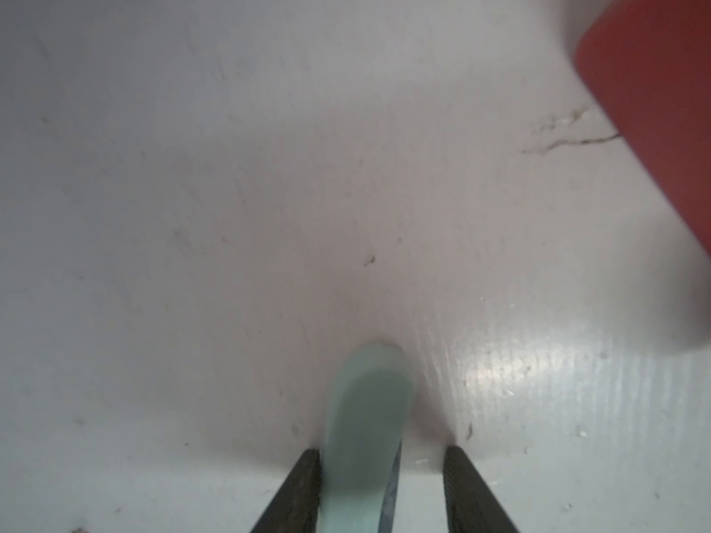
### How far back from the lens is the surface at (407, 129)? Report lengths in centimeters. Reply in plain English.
The camera is 6.7cm from the surface at (407, 129).

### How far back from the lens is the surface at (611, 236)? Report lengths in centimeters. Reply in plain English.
The camera is 7.1cm from the surface at (611, 236).

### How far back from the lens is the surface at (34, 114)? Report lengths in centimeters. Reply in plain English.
The camera is 6.9cm from the surface at (34, 114).

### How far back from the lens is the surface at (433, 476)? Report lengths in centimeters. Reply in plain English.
The camera is 9.2cm from the surface at (433, 476).

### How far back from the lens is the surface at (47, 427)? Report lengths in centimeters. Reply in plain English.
The camera is 9.0cm from the surface at (47, 427).

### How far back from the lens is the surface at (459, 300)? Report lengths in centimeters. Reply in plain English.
The camera is 7.7cm from the surface at (459, 300).

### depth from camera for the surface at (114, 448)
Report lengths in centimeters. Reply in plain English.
Around 9.2cm.

